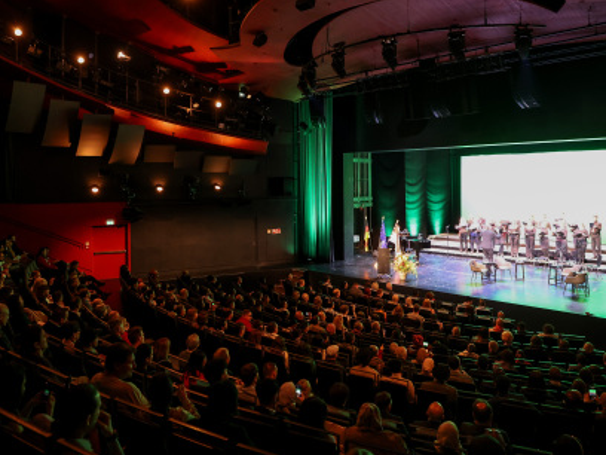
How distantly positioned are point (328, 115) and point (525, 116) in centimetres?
713

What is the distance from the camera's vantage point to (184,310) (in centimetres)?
869

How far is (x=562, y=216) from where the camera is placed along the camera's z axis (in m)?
16.6

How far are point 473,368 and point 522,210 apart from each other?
12067mm

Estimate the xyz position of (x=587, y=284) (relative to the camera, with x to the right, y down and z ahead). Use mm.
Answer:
(7043, 1380, 13079)

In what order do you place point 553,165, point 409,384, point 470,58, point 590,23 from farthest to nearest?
point 553,165, point 470,58, point 590,23, point 409,384

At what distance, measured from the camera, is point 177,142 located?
15.9 meters

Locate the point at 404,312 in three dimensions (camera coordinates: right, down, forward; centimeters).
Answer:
(196, 164, 1008)

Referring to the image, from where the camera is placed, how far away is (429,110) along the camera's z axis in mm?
14545

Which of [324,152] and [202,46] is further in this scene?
[324,152]

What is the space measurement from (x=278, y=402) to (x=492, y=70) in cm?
1226

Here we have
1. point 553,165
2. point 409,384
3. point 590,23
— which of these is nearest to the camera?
point 409,384

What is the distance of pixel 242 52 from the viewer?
1406 cm

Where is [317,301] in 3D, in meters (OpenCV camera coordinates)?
(0.26, 1.45, 10.20)

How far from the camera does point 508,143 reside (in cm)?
1485

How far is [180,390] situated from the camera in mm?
4058

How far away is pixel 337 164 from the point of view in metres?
20.0

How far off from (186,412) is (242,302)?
669 cm

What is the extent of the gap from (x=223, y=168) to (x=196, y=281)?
5.04 m

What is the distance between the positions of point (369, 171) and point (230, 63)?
26.9 ft

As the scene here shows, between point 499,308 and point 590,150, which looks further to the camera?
point 590,150

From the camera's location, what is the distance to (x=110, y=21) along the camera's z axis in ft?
43.8

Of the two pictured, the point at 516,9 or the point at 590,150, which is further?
the point at 590,150
